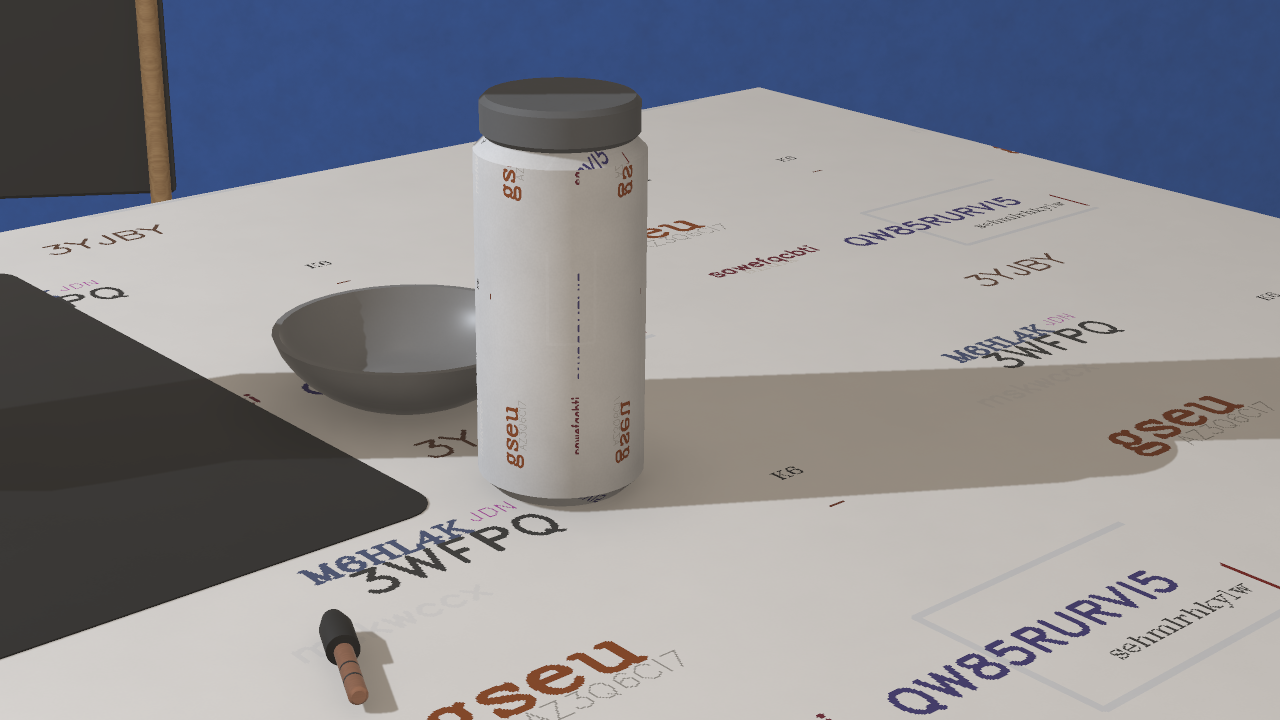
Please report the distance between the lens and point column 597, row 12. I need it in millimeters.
That's 3779 millimetres.
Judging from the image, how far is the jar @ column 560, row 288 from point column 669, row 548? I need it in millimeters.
Straight line: 102 millimetres.
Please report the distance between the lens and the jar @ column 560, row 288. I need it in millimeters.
Depth: 696 millimetres.
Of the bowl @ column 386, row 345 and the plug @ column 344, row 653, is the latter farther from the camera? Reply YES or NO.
NO
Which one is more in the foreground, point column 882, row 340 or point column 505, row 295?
Point column 505, row 295 is nearer the lens.
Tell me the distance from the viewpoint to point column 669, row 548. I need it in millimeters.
I'd say 701 millimetres.
